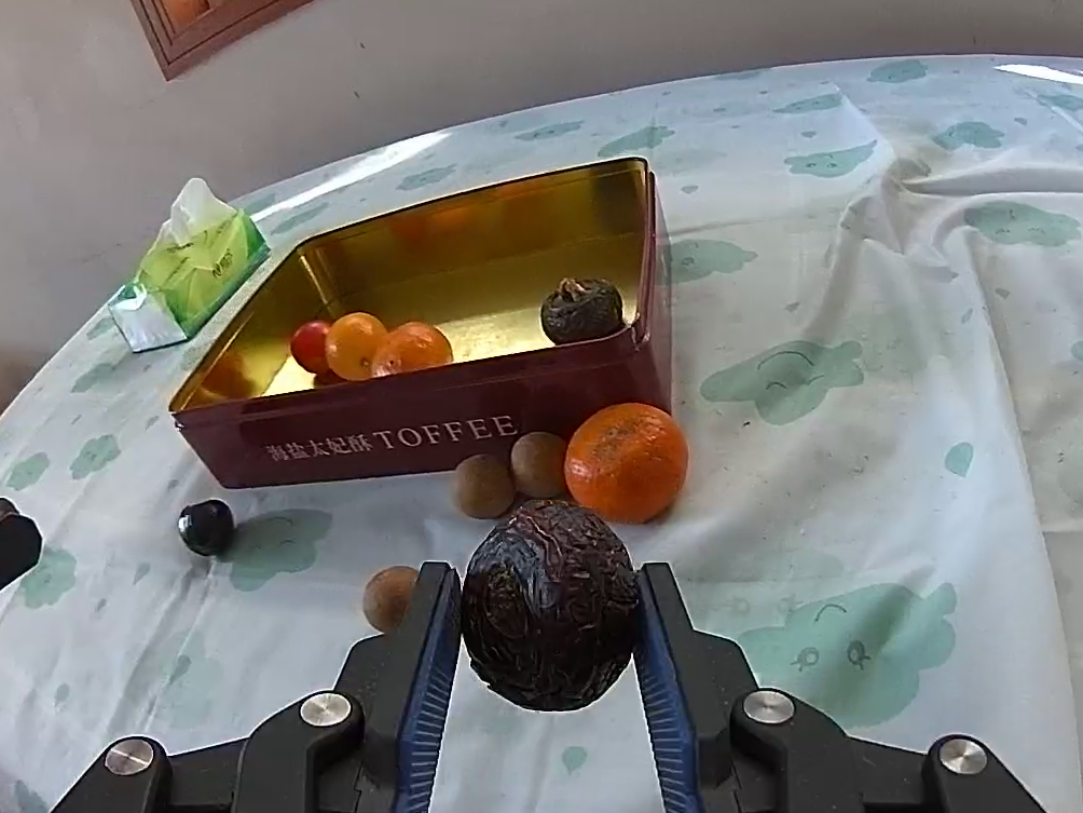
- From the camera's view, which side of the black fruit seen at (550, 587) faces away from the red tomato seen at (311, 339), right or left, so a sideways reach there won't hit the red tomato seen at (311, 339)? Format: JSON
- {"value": "right"}
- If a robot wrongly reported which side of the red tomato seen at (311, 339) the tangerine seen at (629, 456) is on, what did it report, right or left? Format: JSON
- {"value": "left"}
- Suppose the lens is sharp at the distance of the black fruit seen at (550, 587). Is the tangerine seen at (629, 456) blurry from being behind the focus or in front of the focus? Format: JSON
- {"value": "behind the focus"}
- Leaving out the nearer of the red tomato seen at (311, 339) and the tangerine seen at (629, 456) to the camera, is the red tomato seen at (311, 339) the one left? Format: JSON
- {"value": "yes"}
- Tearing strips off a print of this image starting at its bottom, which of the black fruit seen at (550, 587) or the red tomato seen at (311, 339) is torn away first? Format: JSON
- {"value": "the black fruit"}
